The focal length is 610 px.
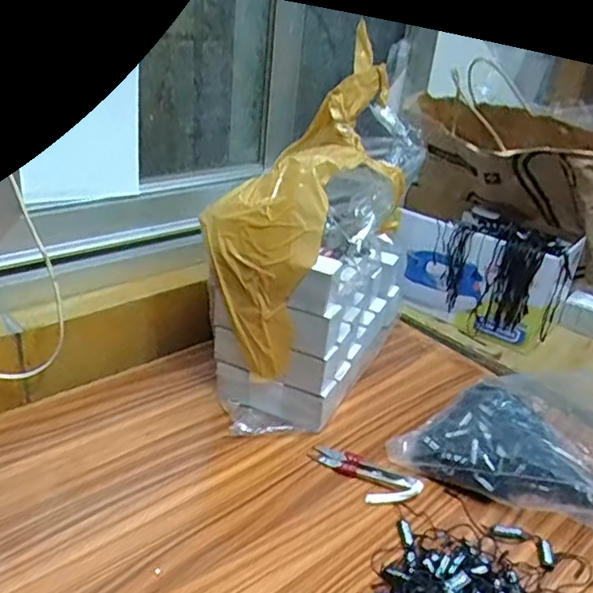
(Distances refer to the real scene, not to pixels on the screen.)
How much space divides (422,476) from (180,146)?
1.614 ft

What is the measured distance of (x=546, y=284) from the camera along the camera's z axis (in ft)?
2.40

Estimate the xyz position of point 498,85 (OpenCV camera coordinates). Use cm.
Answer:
(29.6, -30.9, 88.9)

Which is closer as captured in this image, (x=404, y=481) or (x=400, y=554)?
(x=400, y=554)

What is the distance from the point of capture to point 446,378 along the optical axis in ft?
2.42

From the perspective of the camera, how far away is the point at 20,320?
2.047 ft

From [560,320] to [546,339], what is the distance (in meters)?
0.09

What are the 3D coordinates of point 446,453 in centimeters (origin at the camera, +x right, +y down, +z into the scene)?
(13.9, 14.4, 55.9)

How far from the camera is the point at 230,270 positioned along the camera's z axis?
0.57 m

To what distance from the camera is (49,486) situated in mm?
520

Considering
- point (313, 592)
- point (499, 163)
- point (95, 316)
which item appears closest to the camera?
point (313, 592)

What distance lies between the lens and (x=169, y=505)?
1.702 ft

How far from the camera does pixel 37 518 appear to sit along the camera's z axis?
0.49 metres

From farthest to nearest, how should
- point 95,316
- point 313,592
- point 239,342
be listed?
point 95,316
point 239,342
point 313,592

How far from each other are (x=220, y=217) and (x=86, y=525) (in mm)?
288

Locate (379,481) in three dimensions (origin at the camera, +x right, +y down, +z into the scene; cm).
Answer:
(7.7, 17.1, 56.3)

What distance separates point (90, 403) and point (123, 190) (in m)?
0.25

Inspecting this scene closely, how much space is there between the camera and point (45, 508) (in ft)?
1.64

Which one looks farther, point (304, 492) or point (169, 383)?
point (169, 383)

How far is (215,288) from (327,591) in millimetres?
286

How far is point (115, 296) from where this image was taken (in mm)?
705
